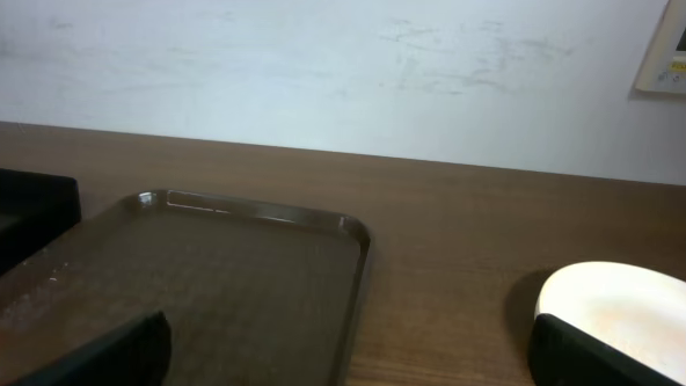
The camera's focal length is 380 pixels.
What is the distance between the camera and the pale wall at x=270, y=56 (mm)? Roughly is fine. Format: JSON
=> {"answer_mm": 581}
Compare the depth of point x=533, y=226 and point x=452, y=50; which is closer to the camera? Format: JSON
=> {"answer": "point x=533, y=226"}
Which sits closer to the camera, point x=518, y=60 or point x=415, y=293, in this frame? Format: JSON
=> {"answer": "point x=415, y=293"}
Which is closest to the camera between point x=504, y=352 and point x=277, y=196? Format: JSON
=> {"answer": "point x=504, y=352"}
Tell me if point x=206, y=36 is beyond 1000 mm from the camera. Format: JSON
=> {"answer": false}
